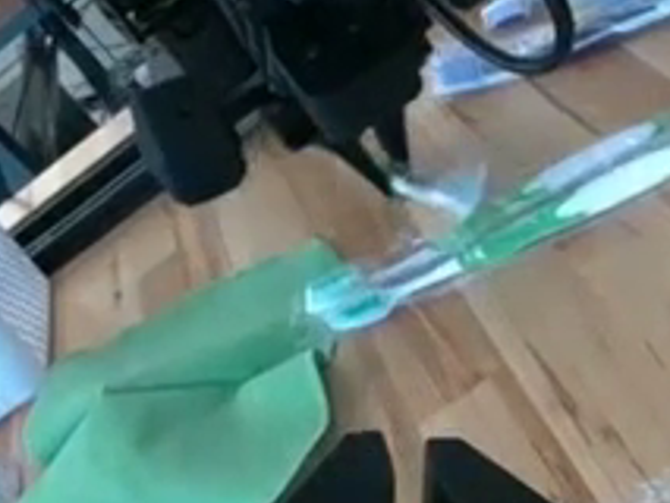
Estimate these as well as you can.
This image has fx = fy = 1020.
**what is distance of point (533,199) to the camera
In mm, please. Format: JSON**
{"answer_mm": 461}

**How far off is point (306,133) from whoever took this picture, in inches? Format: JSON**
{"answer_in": 18.8}

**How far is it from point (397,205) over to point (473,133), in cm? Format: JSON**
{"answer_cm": 5.3}

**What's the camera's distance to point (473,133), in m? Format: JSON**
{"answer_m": 0.528}

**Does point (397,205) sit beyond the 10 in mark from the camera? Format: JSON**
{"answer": true}

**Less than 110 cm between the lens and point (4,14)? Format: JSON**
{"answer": false}

